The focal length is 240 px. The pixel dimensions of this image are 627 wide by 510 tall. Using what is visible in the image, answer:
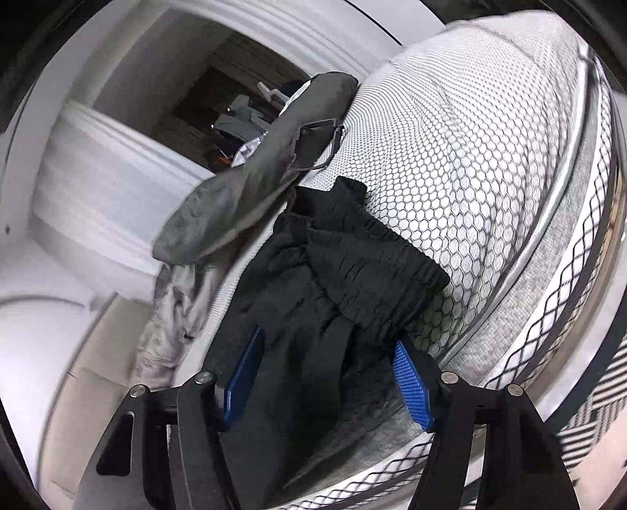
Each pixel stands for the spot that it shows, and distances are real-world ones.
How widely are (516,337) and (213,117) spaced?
4575mm

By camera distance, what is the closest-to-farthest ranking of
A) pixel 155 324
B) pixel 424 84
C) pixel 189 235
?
pixel 424 84
pixel 189 235
pixel 155 324

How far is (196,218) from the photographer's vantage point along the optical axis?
832mm

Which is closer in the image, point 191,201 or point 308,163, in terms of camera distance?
point 308,163

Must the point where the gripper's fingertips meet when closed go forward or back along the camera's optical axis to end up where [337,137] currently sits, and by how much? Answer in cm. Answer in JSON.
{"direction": "forward", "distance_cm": 36.9}

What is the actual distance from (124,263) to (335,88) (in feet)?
7.352

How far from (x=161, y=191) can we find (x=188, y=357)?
1484 mm

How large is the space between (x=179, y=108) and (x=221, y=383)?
4672 millimetres

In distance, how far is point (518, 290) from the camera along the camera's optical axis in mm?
132

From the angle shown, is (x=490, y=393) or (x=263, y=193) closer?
(x=490, y=393)

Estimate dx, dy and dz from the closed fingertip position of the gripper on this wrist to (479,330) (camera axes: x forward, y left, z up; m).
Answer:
(0.018, -0.117, -0.012)

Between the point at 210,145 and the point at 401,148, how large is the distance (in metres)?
4.141

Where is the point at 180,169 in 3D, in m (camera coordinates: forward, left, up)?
(1.647, 1.176, 0.819)

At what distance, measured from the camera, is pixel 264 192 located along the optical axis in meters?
0.598

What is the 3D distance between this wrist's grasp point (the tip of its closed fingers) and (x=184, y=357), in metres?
1.136

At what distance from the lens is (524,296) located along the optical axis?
0.416 feet

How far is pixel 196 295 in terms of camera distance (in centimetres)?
90.1

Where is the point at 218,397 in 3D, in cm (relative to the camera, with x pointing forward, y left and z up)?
(7.0, 3.6, -4.6)

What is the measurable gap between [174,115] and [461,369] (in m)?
4.707

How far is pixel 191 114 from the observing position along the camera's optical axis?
3084 millimetres

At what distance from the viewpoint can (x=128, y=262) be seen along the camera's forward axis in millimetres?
1708

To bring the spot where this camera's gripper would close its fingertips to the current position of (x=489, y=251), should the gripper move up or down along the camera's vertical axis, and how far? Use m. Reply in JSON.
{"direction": "up", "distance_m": 0.048}

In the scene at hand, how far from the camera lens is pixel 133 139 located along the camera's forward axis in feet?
4.346

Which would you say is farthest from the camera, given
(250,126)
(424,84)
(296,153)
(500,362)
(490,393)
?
(250,126)

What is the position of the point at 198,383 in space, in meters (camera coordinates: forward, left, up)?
(0.072, 0.045, -0.043)

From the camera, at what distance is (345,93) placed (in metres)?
0.610

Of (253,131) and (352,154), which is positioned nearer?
(352,154)
